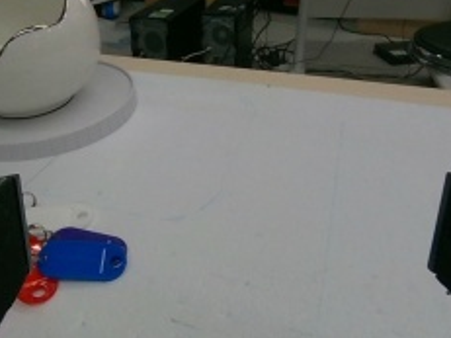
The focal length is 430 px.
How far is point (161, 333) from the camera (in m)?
0.198
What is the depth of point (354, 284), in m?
0.215
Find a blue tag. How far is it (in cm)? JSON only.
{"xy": [81, 254], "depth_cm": 22.3}
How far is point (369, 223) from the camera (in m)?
0.248
